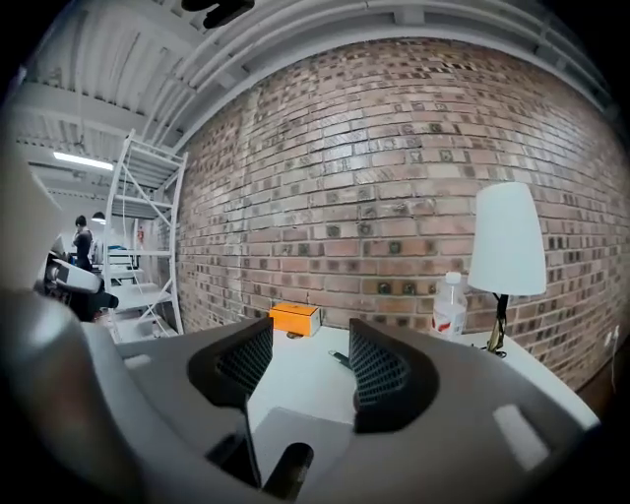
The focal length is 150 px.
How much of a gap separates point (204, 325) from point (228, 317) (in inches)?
14.96

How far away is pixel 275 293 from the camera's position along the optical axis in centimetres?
60.7

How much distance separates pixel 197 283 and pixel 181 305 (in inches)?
19.18

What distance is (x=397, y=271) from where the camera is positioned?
1.408 ft

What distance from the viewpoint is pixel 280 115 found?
2.060ft

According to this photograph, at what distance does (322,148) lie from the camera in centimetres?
53.3

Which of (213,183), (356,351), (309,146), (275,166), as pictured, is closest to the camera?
(356,351)

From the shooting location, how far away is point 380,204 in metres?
0.452

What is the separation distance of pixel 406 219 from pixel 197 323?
1468mm

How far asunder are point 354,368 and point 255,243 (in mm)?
656

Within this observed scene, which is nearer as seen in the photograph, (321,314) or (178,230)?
(321,314)

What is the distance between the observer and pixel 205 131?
0.974 m

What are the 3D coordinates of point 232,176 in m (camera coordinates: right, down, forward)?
(-0.471, -0.413, 0.742)

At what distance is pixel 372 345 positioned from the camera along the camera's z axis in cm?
6.7

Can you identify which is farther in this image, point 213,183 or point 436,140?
point 213,183

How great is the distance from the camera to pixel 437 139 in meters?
0.362

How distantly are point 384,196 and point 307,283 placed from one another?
406mm

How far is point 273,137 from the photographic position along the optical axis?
25.03 inches

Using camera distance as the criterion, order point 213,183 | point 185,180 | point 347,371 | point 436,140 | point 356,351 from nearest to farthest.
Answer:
point 356,351
point 347,371
point 436,140
point 213,183
point 185,180

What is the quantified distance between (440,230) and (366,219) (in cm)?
23.9

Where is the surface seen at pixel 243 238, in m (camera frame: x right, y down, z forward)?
(-0.350, -0.049, 0.687)

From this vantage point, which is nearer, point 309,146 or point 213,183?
point 309,146

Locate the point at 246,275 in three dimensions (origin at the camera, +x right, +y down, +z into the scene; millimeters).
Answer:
(-330, 128, 676)
